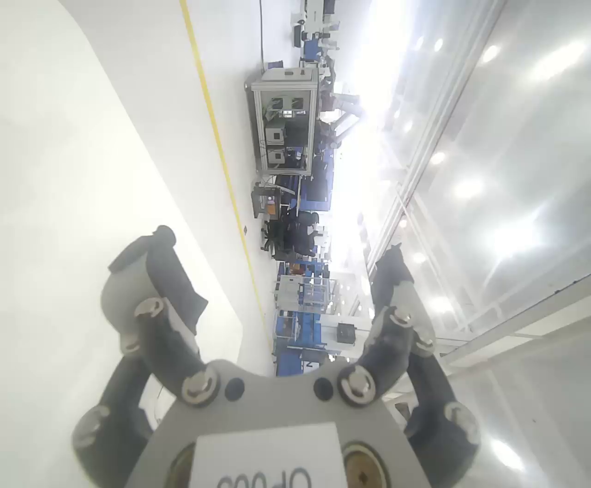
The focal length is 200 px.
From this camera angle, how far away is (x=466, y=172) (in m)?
4.785

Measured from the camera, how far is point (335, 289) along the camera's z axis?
23.269 ft

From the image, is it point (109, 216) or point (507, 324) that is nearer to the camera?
point (109, 216)

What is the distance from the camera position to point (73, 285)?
0.753ft

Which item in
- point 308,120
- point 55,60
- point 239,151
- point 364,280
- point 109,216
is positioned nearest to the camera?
point 55,60

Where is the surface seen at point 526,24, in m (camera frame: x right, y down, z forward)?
(4.419, -3.979, 3.752)

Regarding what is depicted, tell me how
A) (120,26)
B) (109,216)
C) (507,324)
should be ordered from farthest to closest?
(507,324) > (120,26) > (109,216)

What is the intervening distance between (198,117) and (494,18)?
6573mm

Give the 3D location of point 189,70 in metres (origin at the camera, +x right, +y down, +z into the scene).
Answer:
(-0.687, -1.245, 1.489)

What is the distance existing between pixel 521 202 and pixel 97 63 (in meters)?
5.702

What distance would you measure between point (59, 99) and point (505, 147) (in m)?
6.150

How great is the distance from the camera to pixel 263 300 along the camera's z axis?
4633 millimetres

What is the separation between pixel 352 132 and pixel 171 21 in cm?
269.4

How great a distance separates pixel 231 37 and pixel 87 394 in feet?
9.752

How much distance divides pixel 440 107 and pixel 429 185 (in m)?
1.928

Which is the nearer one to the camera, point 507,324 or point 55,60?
point 55,60

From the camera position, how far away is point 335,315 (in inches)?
258.52

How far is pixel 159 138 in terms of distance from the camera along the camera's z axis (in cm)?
124.7

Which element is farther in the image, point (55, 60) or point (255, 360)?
point (255, 360)

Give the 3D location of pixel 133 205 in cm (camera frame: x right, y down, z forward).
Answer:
(-22.1, -5.4, 30.3)

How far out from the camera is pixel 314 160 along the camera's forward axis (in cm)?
354.7

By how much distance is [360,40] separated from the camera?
5.409 meters

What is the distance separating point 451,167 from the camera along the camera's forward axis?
204.24 inches
